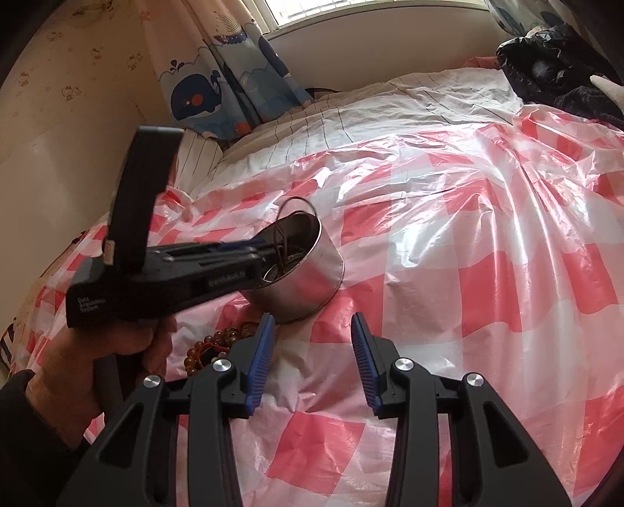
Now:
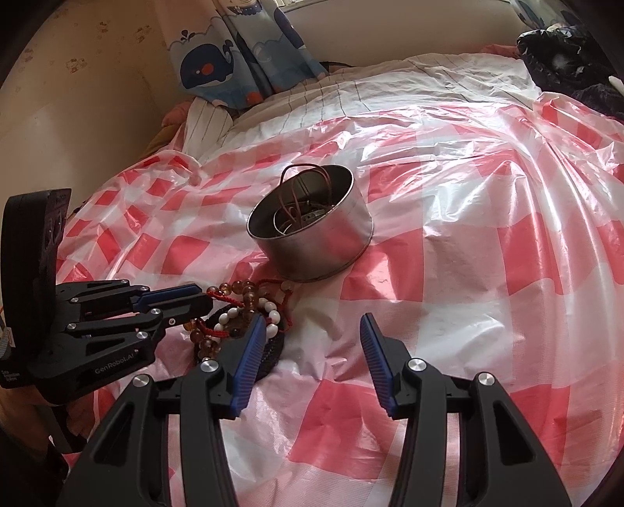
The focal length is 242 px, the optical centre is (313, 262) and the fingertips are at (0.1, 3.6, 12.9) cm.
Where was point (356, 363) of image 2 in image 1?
[322, 397]
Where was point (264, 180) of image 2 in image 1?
[248, 222]
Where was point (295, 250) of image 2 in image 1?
[273, 294]
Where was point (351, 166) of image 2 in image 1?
[327, 208]
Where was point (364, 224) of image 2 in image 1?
[334, 269]
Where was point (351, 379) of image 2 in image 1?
[318, 411]
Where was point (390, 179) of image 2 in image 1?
[362, 220]
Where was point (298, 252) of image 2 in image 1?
[276, 296]
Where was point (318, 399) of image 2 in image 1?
[291, 427]
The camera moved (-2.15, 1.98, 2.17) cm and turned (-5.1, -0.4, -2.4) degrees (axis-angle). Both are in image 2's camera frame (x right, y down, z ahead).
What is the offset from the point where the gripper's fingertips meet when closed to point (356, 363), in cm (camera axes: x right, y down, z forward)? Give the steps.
In image 1: (322, 397)
Lens distortion: noticeable, but triangulation still works here
With the camera's turn undone = (322, 397) rotated by (5.1, 0.4, 2.4) degrees = (318, 370)
Shift in x = 318 − 356 = -38 px
Pixels from centre = 318 − 313 = 5 px
Depth = (focal length × move right − pixels from centre × move ahead) / shift = (242 × (-2.15) − 5 × 2.17) / (-38) = (-520.3 − 10.85) / (-38) = -531.15 / (-38) = 14.0 cm
Right of the camera ≈ 2.6 cm
Down from the camera ≈ 6.3 cm
From the fingertips = (right, down, depth) − fingertips = (2.6, 6.3, 14.0) − (0.1, 3.6, 12.9) = (2.5, 2.7, 1.1) cm
Between the fingers? no
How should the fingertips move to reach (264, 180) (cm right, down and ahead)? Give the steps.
In image 1: (248, 222)
Lens distortion: too large to triangulate
Depth ≈ 31.0 cm
Right of the camera ≈ -6.6 cm
Down from the camera ≈ -11.1 cm
From the fingertips = (right, down, depth) − fingertips = (-6.6, -11.1, 31.0) − (0.1, 3.6, 12.9) = (-6.7, -14.7, 18.1) cm
Between the fingers? no
